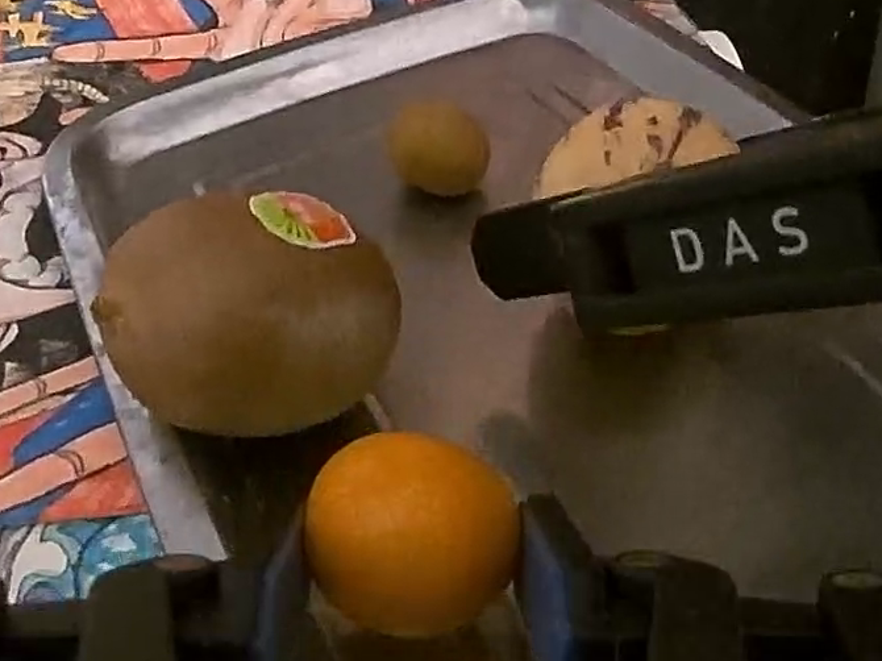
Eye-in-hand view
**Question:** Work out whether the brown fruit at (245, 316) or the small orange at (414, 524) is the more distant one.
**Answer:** It would be the brown fruit.

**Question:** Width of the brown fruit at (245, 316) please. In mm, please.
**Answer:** Around 60 mm across.

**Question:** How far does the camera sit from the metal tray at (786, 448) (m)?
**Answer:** Estimated at 0.195 m.

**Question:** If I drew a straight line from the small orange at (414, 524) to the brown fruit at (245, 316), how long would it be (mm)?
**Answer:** Roughly 60 mm in a straight line.

